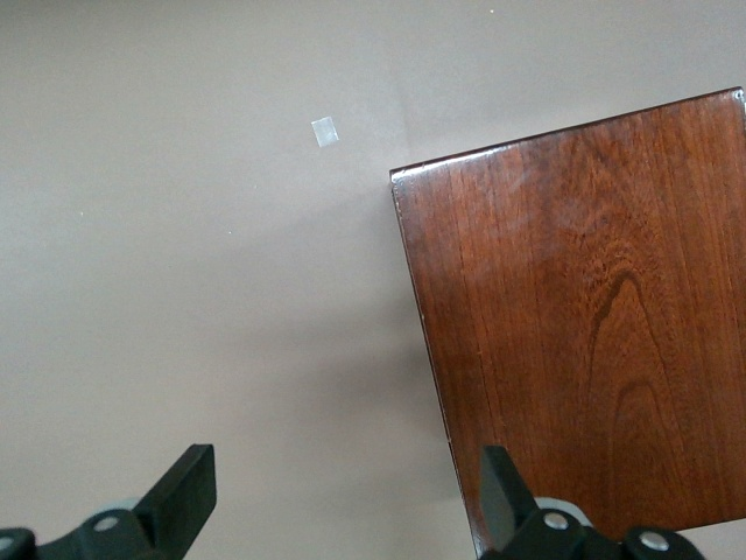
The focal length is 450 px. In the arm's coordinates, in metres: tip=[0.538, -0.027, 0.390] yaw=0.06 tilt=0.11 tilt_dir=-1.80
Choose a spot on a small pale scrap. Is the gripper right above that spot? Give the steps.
Small pale scrap: pixel (324, 128)
Going straight down, the gripper lands at: (378, 272)
Offset right in the image ≈ -0.061 m
Offset up in the image ≈ 0.171 m
Image right, in the arm's axes = (cos(yaw), sin(yaw)) = (cos(0.06), sin(0.06)) = (0.998, 0.060)
Image up, in the arm's axes = (-sin(yaw), cos(yaw)) = (-0.060, 0.998)
Move = offset right × image right + offset up × image up = -0.061 × (0.998, 0.060) + 0.171 × (-0.060, 0.998) = (-0.071, 0.167) m
Target = tip + move = (0.538, -0.027) + (-0.071, 0.167) = (0.467, 0.140) m
Length of the move = √((-0.071)² + 0.167²) = 0.181 m
Lined up (within 0.02 m)? 0.181 ≥ 0.02, so no
